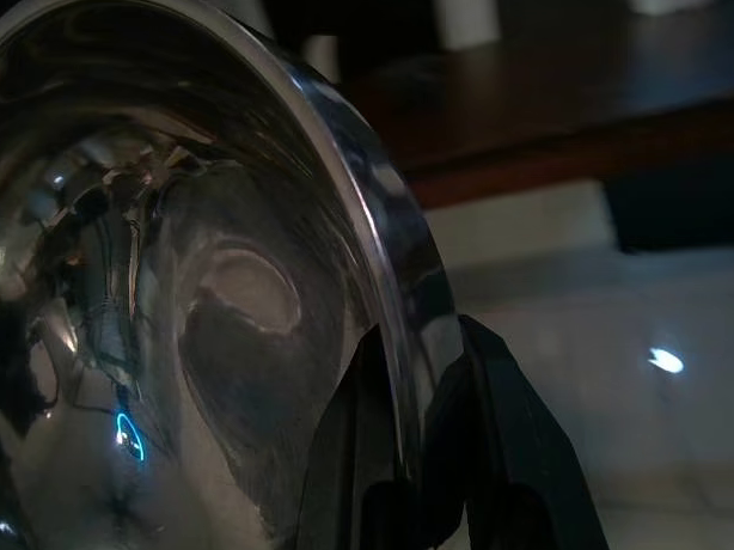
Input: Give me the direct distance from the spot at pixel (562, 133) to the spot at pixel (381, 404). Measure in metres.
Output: 0.431 m
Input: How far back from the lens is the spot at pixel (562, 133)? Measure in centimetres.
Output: 43.7 cm
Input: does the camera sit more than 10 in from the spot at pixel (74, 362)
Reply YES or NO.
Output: NO
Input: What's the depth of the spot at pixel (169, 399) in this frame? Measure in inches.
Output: 6.1 in
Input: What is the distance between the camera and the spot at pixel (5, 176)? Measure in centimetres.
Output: 15.3 cm
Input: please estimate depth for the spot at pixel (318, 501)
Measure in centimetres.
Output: 6.6 cm
